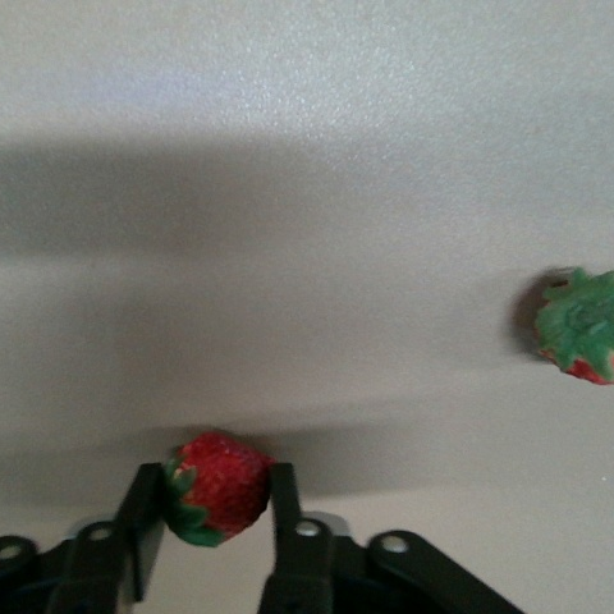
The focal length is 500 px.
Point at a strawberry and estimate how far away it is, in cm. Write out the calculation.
Location: (215, 473)
Edges: (187, 541), (238, 441)
Apparent size = sqrt((238 - 187)^2 + (541 - 441)^2) = 112 px
Real size ≈ 3.1 cm
Distance = focal length * real size / apparent size = 500 * 3.1 / 112 = 13.8 cm
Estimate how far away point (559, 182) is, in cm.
13.6
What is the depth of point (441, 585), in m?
0.095
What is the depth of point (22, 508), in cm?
16.2
